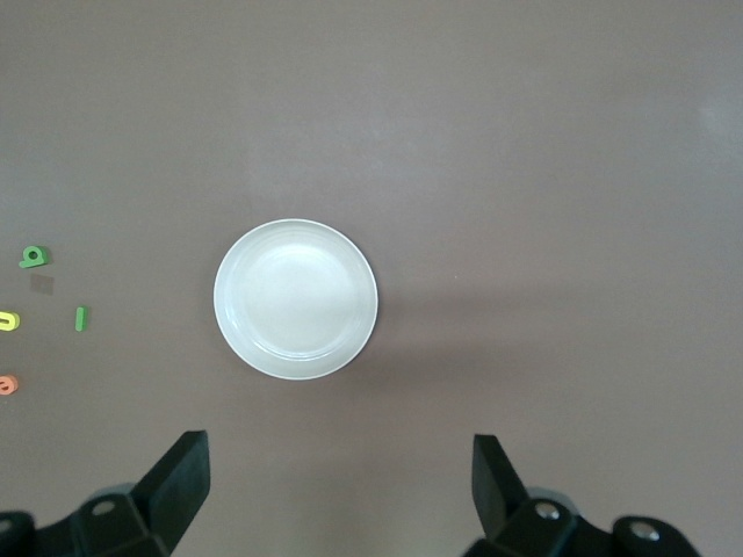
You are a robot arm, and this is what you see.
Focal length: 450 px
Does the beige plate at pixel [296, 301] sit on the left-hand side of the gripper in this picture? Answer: yes
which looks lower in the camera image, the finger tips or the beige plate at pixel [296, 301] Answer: the finger tips
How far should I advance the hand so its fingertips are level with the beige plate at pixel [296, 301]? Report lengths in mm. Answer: around 404 millimetres
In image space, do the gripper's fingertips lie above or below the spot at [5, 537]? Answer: above
